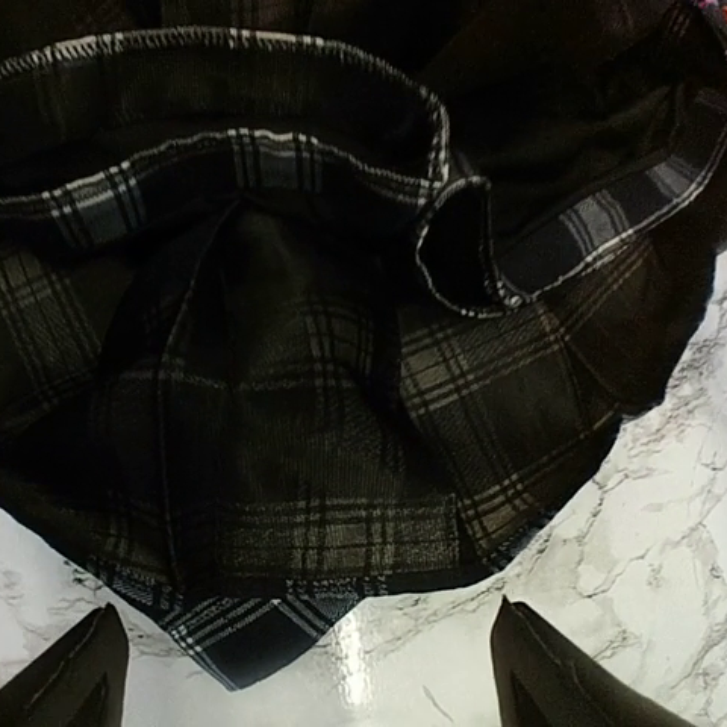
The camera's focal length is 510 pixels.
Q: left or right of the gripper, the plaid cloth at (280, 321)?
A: Left.
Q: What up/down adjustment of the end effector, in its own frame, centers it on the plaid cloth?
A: Up: 1.0 inches.
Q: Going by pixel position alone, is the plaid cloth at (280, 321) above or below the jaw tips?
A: Above.
